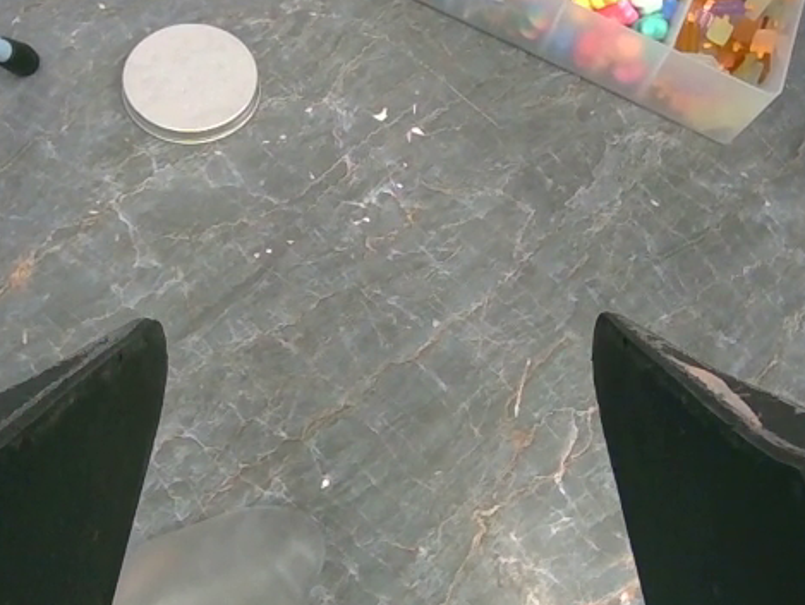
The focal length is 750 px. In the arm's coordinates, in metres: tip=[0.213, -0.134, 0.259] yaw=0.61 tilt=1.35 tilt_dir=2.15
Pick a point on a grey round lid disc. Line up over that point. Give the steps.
Grey round lid disc: pixel (189, 74)
Going straight down, the gripper lands at: (326, 503)
Offset right in the picture ~ -0.092 m
Offset up in the picture ~ 0.249 m
Picture right, in the arm's axes = (cos(yaw), sin(yaw)) = (cos(0.61), sin(0.61)) = (0.820, 0.573)
Picture up, in the arm's axes = (-sin(yaw), cos(yaw)) = (-0.573, 0.820)
Move = offset right * picture right + offset up * picture up = -0.092 * (0.820, 0.573) + 0.249 * (-0.573, 0.820) = (-0.218, 0.151) m
Target = tip + move = (0.213, -0.134) + (-0.218, 0.151) = (-0.005, 0.017) m
Length of the move = sqrt((-0.218)**2 + 0.151**2) = 0.265 m
Lined up before the move (within 0.02 m)? 0.265 >= 0.02, so no
